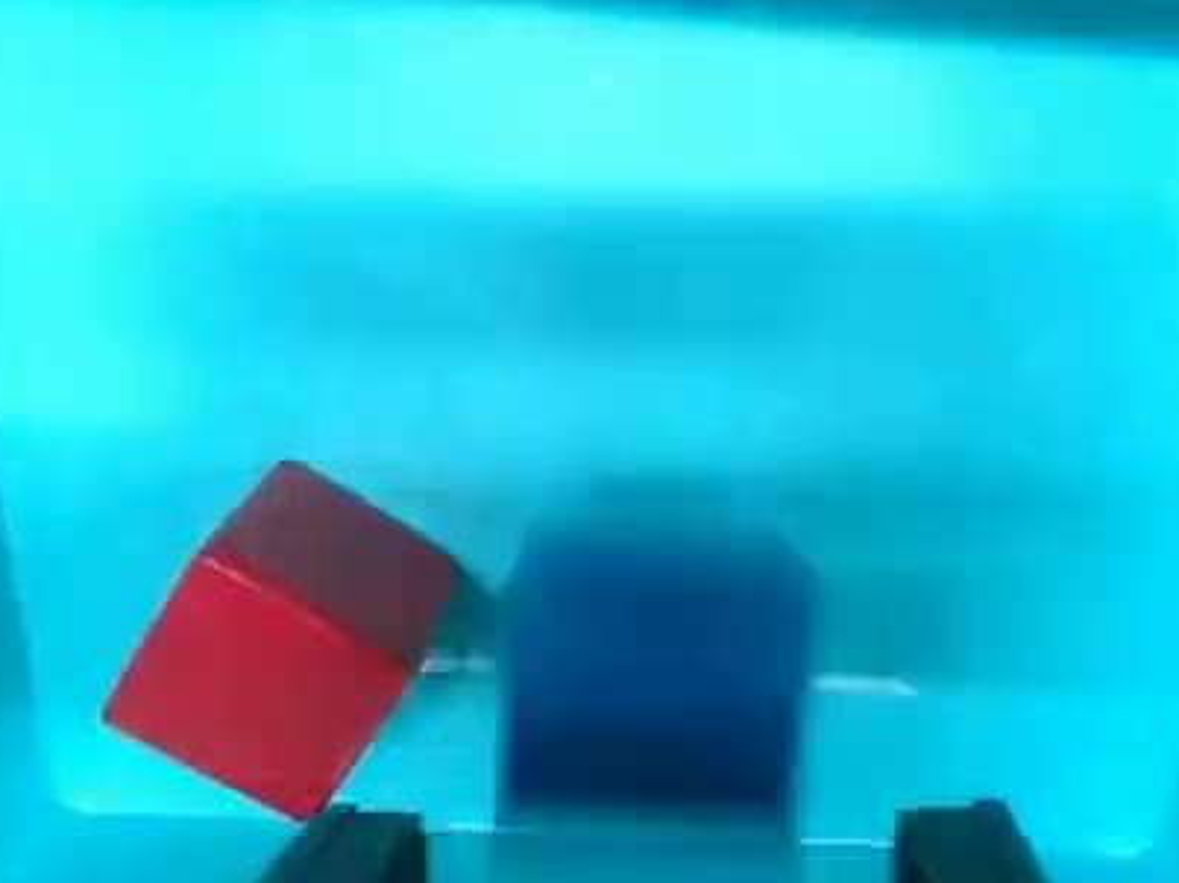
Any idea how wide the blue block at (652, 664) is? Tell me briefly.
The width of the blue block at (652, 664) is 6.8 cm.

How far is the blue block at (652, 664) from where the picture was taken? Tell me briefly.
The camera is separated from the blue block at (652, 664) by 25.0 cm.

